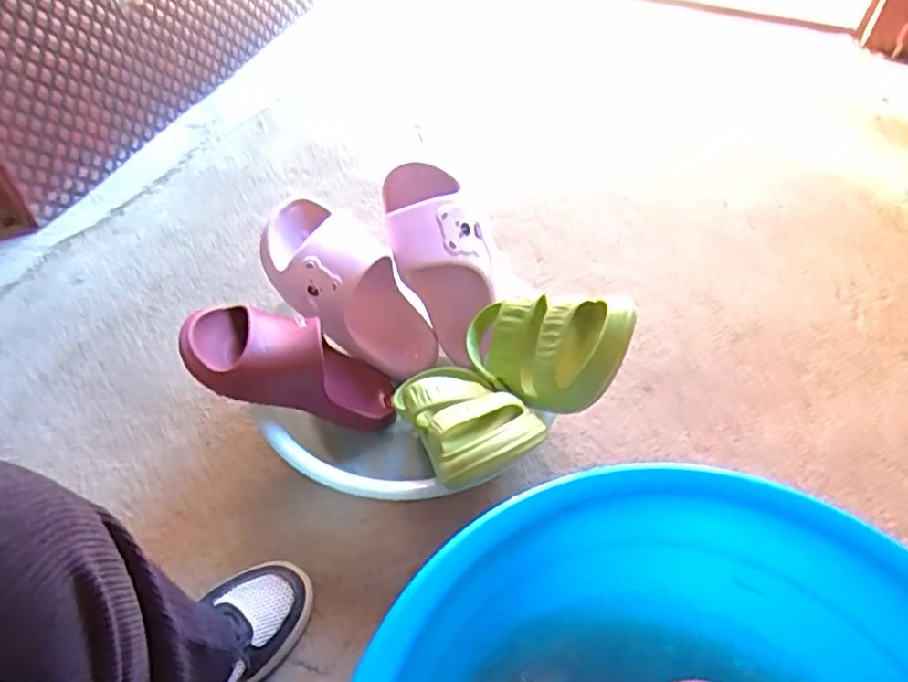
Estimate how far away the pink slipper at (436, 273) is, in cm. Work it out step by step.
Edges: (404, 164), (468, 366)
Physical span across the line of sight ≈ 23.9 cm
Apparent span = √((468 - 404)² + (366 - 164)²) = 212 px
Focal length ≈ 650 px
Depth = focal length × physical span / apparent span = 650 × 23.9 / 212 = 73.3 cm
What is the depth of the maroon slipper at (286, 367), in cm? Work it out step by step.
Edges: (178, 334), (393, 389)
Physical span across the line of sight ≈ 22.4 cm
Apparent span = √((393 - 178)² + (389 - 334)²) = 222 px
Depth = focal length × physical span / apparent span = 650 × 22.4 / 222 = 65.6 cm
